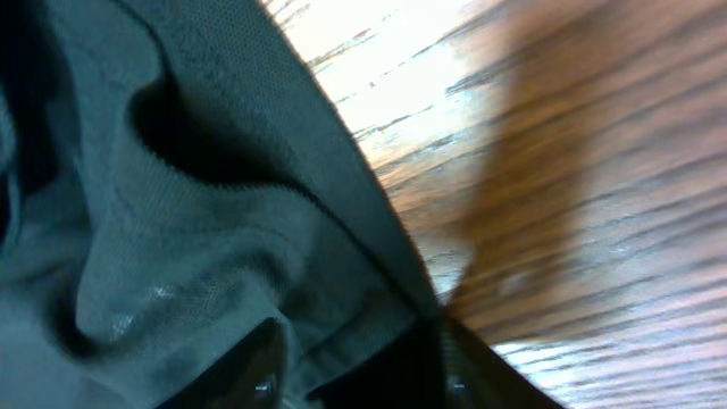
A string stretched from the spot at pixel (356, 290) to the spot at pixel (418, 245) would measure 1.9 centimeters.
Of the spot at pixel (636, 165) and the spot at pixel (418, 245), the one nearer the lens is the spot at pixel (636, 165).
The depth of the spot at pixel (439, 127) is 7.7 centimeters.
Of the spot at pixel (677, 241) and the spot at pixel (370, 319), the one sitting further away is the spot at pixel (370, 319).
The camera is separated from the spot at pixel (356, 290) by 9.1 centimeters.
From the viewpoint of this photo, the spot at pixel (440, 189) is 8.2 centimeters away.
